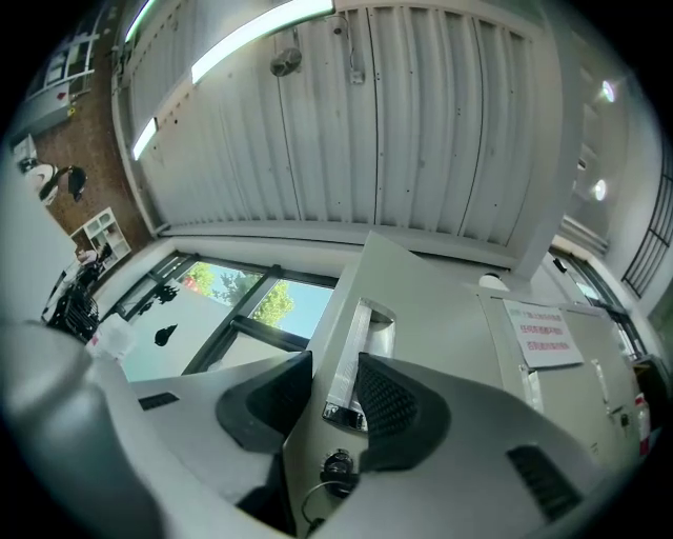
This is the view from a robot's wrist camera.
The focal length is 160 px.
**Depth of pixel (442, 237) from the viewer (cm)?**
I'd estimate 114.7 centimetres.

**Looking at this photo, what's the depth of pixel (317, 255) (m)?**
Close to 1.354 metres.

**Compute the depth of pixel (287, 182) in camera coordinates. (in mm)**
Roughly 1323 millimetres.

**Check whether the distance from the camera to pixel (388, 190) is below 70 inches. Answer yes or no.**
Yes.

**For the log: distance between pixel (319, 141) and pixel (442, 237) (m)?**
Just about 1.242 metres.

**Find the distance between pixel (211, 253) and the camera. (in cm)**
Approximately 192.6 centimetres.

